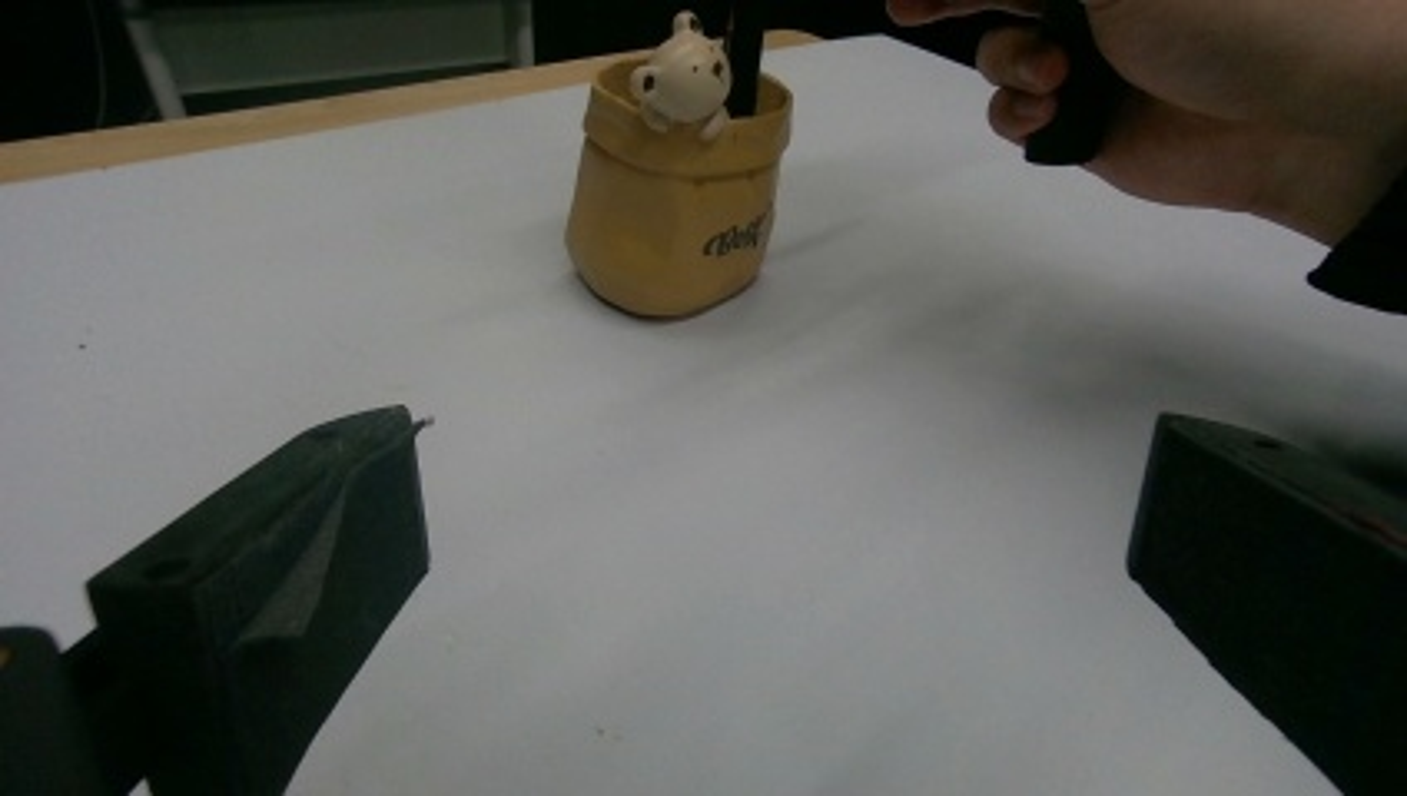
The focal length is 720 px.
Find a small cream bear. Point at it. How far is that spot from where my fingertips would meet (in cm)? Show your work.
Where the fingertips would meet: pixel (766, 447), depth ≈ 11.4 cm
Small cream bear: pixel (688, 67), depth ≈ 21.7 cm
Ahead = object depth - fingertip depth = 21.7 - 11.4 = 10.3 cm
Right of the fingertips ≈ -1.5 cm
Down from the fingertips ≈ -10.8 cm
Straight-line distance = sqrt(ahead^2 + right^2 + down^2) = sqrt(10.3^2 + (-1.5)^2 + (-10.8)^2) = 15.0 cm
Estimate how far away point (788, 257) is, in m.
0.33
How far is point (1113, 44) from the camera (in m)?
0.21
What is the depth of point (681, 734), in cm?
16.4
